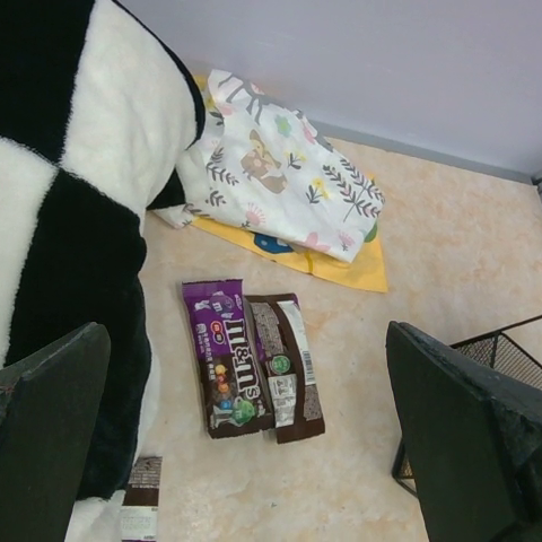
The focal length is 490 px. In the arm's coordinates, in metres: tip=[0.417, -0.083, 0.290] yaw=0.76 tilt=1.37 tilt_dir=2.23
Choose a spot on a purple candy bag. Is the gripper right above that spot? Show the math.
Purple candy bag: pixel (239, 414)
Where the gripper would land: (128, 414)
Error right in the picture ≈ 0.125 m
Error up in the picture ≈ 0.033 m
Picture right, in the arm's axes = (cos(yaw), sin(yaw)) = (cos(0.76), sin(0.76)) = (0.725, 0.689)
Picture up, in the arm's axes = (-sin(yaw), cos(yaw)) = (-0.689, 0.725)
Move = error right · picture right + error up · picture up = 0.125 · (0.725, 0.689) + 0.033 · (-0.689, 0.725) = (0.068, 0.110) m
New position = tip + move = (0.417, -0.083) + (0.068, 0.110) = (0.485, 0.027) m
Length of the move = √(0.068² + 0.110²) = 0.129 m
Lined up (within 0.02 m)? 0.129 ≥ 0.02, so no
